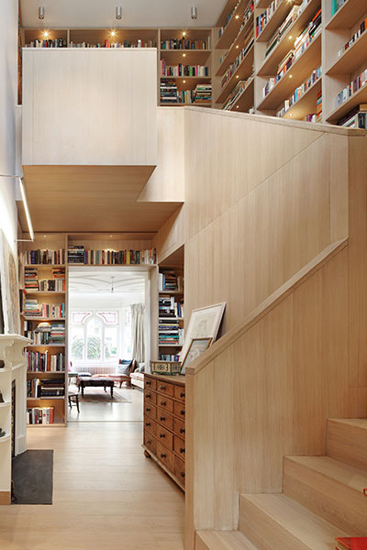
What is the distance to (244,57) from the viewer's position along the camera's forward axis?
25.1 feet

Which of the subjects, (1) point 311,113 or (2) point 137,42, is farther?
(2) point 137,42

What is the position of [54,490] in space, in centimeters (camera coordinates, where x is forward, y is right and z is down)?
(472, -99, 166)

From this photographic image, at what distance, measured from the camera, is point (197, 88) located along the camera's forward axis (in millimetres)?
9383

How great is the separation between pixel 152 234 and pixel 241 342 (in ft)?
19.3

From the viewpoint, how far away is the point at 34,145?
559cm

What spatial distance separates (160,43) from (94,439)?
5933 mm

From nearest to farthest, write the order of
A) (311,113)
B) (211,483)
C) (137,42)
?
(211,483) < (311,113) < (137,42)

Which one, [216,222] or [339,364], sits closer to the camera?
[339,364]

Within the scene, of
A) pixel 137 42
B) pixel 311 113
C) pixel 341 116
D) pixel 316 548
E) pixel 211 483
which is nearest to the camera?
pixel 316 548

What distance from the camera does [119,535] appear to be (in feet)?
11.9

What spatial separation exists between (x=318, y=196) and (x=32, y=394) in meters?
6.25

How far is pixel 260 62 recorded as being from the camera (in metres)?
7.12

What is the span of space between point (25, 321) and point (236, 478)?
6173 mm

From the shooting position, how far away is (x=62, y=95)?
5.64 meters

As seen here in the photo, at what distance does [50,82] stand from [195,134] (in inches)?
58.5

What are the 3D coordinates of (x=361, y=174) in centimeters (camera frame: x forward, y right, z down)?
(311, 90, -51)

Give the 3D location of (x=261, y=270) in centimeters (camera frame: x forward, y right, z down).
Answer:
(420, 54, -3)

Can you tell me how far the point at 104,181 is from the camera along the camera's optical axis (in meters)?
6.18

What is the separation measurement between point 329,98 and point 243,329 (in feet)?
8.91

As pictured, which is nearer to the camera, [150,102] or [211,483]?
[211,483]

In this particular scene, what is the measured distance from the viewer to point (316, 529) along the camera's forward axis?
2.50 meters

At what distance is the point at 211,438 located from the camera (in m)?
3.14
